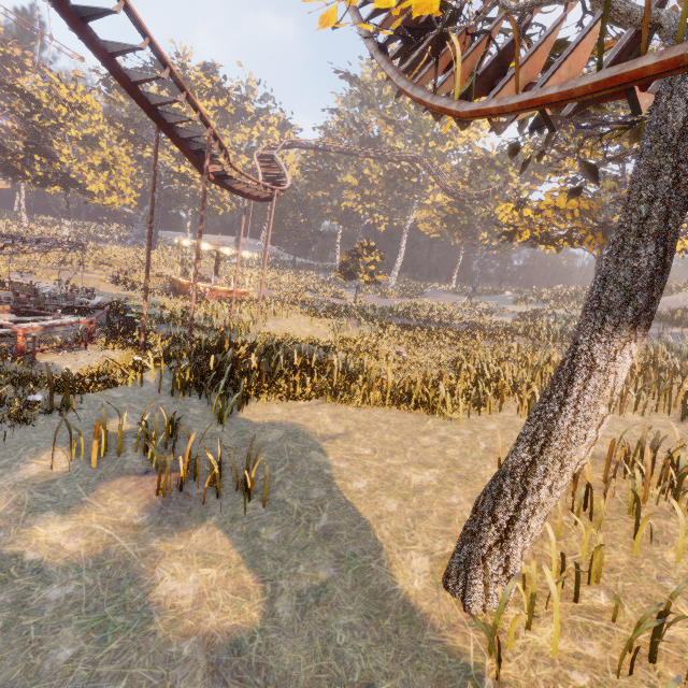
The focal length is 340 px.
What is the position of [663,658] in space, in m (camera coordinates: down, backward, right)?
(3.72, -4.07, 3.78)

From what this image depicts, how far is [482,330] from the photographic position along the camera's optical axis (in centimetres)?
2472

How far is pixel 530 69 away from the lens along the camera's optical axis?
5.62m

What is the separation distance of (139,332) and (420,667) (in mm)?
20348

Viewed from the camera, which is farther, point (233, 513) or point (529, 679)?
point (233, 513)

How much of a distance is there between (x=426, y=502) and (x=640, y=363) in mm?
15141

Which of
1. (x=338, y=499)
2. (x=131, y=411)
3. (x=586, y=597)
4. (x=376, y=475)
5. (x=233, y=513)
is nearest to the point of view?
(x=586, y=597)

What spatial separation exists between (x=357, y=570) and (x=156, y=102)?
47.5 ft

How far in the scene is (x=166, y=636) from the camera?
4.09 m

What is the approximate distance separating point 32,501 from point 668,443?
14.3 metres

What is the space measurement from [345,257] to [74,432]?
1353 inches

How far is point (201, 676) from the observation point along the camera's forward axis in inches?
148

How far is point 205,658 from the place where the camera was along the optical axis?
3.93 meters

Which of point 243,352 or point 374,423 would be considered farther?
point 243,352

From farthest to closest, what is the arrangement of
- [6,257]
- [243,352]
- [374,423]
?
[6,257] → [243,352] → [374,423]

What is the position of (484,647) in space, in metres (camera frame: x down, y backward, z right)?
(3.71, -4.20, 1.71)

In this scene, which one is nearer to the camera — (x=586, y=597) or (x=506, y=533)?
(x=506, y=533)

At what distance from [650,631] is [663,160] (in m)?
5.59

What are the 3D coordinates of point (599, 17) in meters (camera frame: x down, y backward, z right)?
(-4.49, -4.73, 3.51)

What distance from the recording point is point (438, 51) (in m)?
5.79

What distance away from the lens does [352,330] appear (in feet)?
90.5

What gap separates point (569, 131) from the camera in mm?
19188

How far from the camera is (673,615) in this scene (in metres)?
4.59
